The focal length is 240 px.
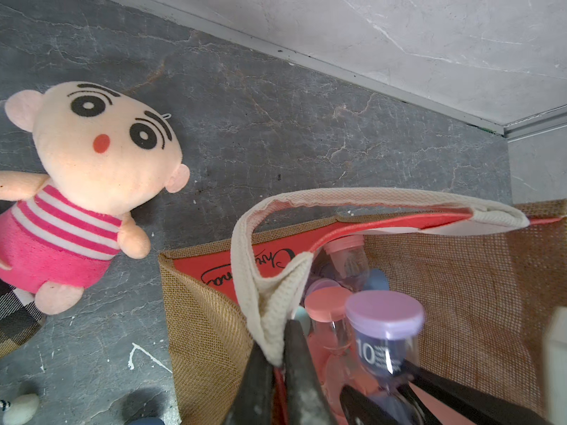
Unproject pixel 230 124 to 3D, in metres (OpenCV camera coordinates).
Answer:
(-0.071, -0.111, 0.317)

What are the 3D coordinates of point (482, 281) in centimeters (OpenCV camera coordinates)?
(15.4, 4.9, 18.7)

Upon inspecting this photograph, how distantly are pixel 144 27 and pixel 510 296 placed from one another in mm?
442

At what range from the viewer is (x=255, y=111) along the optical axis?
332 mm

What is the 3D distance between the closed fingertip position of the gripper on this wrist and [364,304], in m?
0.072

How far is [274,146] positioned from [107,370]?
311 mm

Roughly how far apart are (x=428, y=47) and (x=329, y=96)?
0.165 m

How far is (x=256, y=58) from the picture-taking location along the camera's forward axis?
1.107 feet

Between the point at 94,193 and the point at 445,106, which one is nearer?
the point at 94,193

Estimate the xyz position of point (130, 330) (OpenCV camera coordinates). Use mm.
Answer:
(-166, 121, 261)

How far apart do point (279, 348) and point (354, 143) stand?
1.222 feet

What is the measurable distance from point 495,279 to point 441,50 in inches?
14.12

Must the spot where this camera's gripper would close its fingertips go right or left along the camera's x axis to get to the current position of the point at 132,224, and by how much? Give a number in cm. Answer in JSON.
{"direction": "left", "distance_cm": 14.6}

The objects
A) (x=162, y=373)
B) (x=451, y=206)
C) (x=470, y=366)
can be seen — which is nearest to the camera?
(x=451, y=206)

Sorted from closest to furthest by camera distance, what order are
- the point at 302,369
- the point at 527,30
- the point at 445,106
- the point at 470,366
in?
the point at 302,369 → the point at 470,366 → the point at 527,30 → the point at 445,106

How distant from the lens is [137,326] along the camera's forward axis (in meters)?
0.264

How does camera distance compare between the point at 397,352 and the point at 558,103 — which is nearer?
the point at 397,352

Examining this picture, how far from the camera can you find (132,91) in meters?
0.273

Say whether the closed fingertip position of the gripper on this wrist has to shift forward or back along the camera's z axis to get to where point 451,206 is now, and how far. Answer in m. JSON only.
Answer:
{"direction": "forward", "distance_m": 0.029}

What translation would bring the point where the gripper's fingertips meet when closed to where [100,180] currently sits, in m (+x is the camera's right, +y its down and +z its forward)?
(-0.146, -0.071, 0.091)

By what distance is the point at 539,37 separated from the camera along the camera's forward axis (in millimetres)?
348

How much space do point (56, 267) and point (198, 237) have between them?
0.425 ft

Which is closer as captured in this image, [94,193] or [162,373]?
[94,193]

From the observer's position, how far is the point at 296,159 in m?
0.353

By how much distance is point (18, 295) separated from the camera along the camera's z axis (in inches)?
8.17

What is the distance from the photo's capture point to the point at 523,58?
388 mm

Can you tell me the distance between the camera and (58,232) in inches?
7.47
